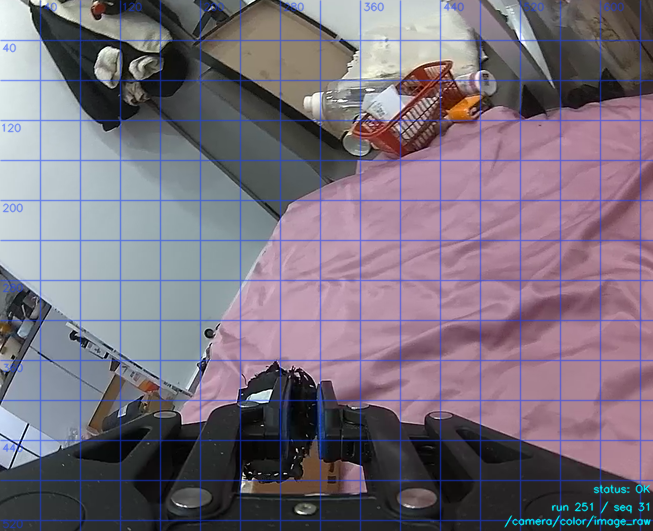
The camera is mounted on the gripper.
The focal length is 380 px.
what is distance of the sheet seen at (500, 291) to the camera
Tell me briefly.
The depth of the sheet seen at (500, 291) is 0.291 m.
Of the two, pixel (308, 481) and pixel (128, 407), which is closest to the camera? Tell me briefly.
Comparing pixel (308, 481) with pixel (128, 407), the nearer to the camera is pixel (308, 481).
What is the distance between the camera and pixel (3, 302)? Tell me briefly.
The range from the camera to pixel (3, 302) is 2.073 m.
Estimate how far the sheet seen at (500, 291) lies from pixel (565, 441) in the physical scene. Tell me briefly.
The estimated distance from the sheet seen at (500, 291) to pixel (565, 441) is 0.134 m.
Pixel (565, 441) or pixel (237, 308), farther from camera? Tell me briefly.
From the camera's viewpoint, the farther of pixel (565, 441) and pixel (237, 308) is pixel (237, 308).
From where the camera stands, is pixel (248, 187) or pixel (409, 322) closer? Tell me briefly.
Comparing how far pixel (248, 187) and pixel (409, 322) are from the camera, the nearer is pixel (409, 322).
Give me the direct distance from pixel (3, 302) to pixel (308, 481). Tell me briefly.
A string stretched from pixel (3, 302) to pixel (308, 481) would measure 2.977 m.
